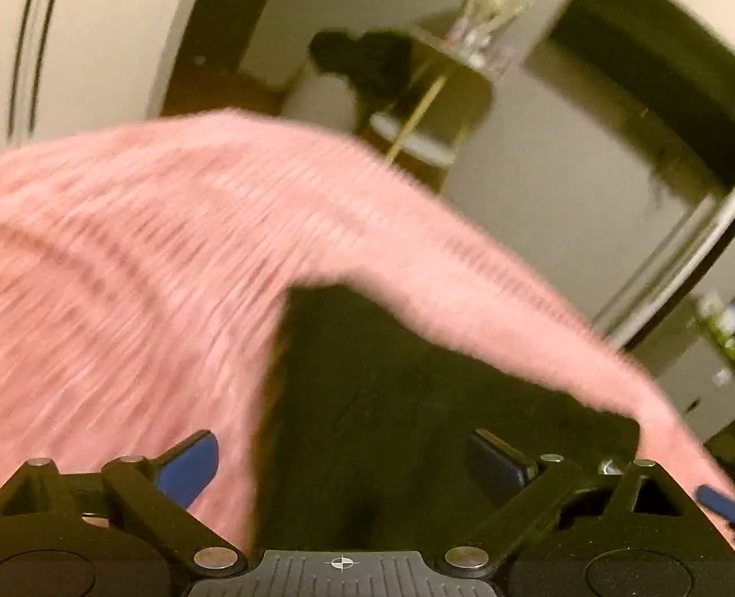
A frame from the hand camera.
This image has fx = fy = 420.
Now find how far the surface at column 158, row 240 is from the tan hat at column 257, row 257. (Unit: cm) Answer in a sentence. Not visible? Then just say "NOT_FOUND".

NOT_FOUND

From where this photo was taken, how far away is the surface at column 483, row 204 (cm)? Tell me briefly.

Roughly 190.3 cm from the viewpoint.

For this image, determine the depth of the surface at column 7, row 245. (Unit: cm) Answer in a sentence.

Its depth is about 20.3 cm.

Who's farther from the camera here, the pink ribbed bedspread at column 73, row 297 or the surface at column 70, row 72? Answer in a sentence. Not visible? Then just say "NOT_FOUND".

The surface at column 70, row 72 is the more distant one.

